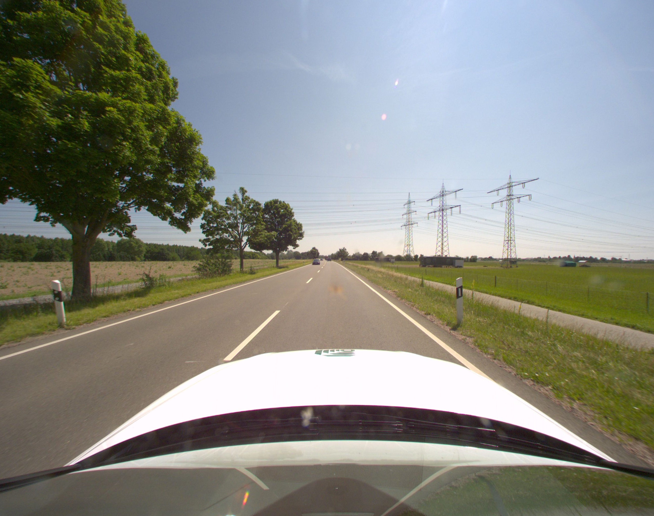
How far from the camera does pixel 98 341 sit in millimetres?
4627

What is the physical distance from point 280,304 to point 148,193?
798 cm

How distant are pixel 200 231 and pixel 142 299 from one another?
13.8 m

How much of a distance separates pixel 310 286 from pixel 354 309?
636 centimetres

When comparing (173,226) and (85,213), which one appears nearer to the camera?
(85,213)

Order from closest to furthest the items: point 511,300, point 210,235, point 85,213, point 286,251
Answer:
point 85,213, point 511,300, point 210,235, point 286,251

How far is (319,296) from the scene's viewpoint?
9.82 m

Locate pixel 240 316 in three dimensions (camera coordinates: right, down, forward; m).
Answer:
(-2.40, 1.56, 6.46)

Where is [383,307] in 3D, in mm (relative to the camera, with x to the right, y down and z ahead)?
(1553, 1515, 7313)

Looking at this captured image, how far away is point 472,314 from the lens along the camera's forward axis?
6.76m

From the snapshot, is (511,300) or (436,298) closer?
(436,298)

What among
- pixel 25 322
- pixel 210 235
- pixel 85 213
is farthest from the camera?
pixel 210 235

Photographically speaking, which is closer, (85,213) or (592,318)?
(85,213)

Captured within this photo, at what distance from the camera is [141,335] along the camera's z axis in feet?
16.1

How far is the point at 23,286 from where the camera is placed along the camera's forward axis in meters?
17.5

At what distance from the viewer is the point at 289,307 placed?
296 inches

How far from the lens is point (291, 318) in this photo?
6197 millimetres

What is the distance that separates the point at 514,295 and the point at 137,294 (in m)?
20.7

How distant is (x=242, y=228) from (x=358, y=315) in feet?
68.5

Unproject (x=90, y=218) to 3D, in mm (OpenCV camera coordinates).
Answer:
(-9060, -1422, 9180)

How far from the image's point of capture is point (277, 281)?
16.3 meters

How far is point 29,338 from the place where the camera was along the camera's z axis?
4881 millimetres

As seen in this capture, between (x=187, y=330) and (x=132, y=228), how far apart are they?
34.9 feet
